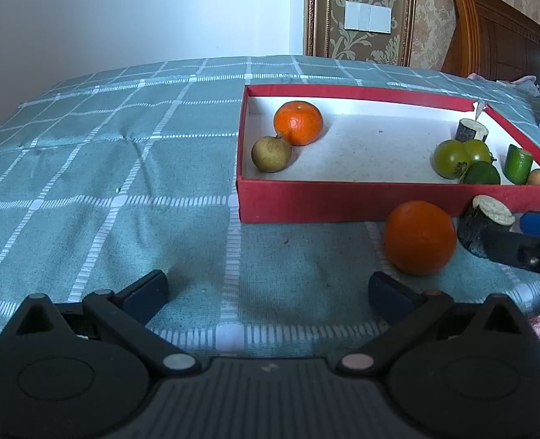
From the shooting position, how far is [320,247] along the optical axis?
18.2cm

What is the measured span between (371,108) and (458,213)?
18.5cm

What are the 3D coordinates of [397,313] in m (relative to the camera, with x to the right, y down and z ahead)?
(0.050, 0.038, 0.109)

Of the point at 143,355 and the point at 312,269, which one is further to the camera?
the point at 312,269

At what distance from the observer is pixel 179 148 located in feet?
0.893

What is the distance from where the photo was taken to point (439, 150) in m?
0.229

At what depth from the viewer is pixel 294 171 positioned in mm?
239

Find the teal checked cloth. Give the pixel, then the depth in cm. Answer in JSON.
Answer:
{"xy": [113, 186], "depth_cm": 22.5}

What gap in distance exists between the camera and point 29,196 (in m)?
0.214

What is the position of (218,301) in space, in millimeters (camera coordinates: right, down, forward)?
(-26, 42, 150)

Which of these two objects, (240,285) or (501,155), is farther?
(501,155)

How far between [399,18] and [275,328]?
1.036 m

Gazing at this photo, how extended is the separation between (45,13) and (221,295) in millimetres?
946

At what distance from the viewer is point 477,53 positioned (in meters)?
0.826

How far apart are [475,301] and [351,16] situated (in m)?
0.880

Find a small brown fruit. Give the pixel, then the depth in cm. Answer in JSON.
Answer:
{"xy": [271, 153], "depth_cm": 22.2}

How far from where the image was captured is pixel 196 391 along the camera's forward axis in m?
0.053

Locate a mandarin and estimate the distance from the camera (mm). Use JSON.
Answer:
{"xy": [297, 123], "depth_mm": 252}

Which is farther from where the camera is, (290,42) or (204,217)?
(290,42)

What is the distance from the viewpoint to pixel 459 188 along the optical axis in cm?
17.4

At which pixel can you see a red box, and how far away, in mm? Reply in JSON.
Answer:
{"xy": [358, 203], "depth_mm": 182}
